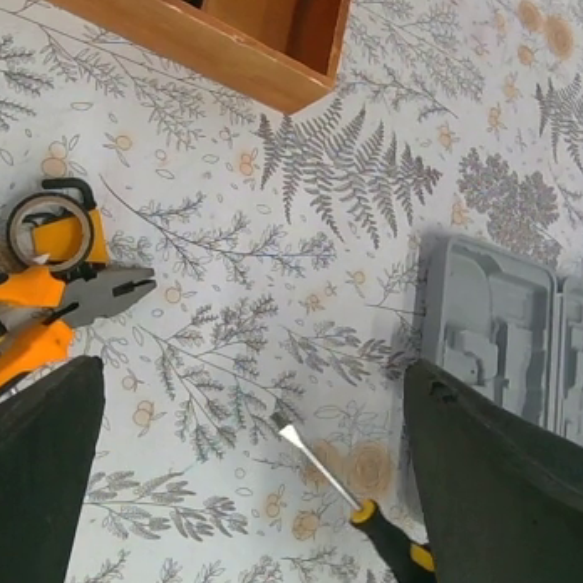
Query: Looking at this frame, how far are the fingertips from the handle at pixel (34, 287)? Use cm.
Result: About 18.5 cm.
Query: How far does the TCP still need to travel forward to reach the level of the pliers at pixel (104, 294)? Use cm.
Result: About 12.8 cm.
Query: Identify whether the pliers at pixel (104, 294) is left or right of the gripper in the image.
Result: Left.
